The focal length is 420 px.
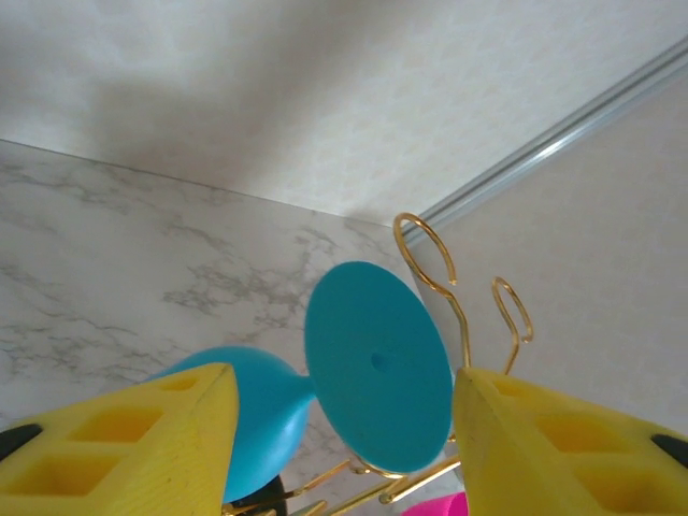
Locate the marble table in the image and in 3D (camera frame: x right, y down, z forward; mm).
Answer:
(129, 247), at (-228, -9, 448)

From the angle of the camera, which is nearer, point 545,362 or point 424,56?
point 424,56

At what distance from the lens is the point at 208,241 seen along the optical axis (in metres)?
0.53

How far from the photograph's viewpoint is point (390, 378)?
0.494ft

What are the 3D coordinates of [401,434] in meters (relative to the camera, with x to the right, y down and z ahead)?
(0.020, 0.059, 0.139)

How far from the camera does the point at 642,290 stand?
677mm

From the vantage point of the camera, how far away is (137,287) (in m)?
0.43

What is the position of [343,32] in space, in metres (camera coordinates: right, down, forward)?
(0.001, -0.223, 0.418)

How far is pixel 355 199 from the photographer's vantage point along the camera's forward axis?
75.8 centimetres

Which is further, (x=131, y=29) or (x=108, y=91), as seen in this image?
(x=108, y=91)

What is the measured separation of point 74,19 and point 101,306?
0.24 metres

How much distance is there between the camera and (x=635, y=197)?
0.69 metres

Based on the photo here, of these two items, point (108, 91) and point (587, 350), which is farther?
point (587, 350)

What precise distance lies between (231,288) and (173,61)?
0.26 metres

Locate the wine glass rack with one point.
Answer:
(460, 328)

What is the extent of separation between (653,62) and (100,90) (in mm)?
785

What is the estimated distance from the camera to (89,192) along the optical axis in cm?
44.5

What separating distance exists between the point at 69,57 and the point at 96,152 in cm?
12.4

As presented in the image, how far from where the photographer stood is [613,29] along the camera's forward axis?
21.85 inches
